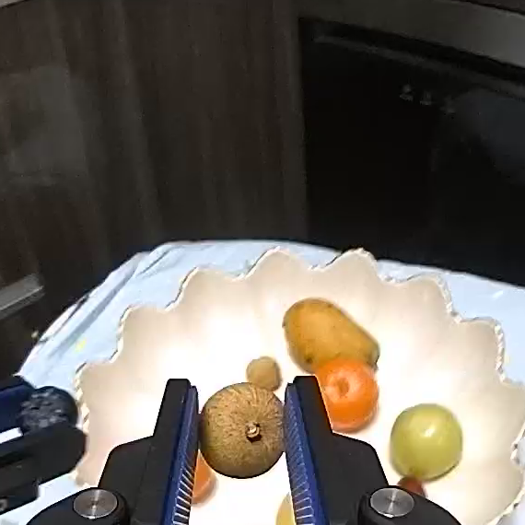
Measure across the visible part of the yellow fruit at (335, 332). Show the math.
True size ~ 5.8 cm
Edge pixels: (285, 336), (366, 331)
Apparent size = sqrt((366 - 285)**2 + (336 - 331)**2) = 81 px
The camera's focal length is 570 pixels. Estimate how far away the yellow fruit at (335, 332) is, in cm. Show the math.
Depth = focal length * true size / apparent size = 570 * 5.8 / 81 = 40.8 cm
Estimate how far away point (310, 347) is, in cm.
39.5
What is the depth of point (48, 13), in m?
0.521
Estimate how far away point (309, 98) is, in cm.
73.1
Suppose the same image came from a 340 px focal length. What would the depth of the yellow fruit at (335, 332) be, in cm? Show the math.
Depth = focal length * true size / apparent size = 340 * 5.8 / 81 = 24.3 cm
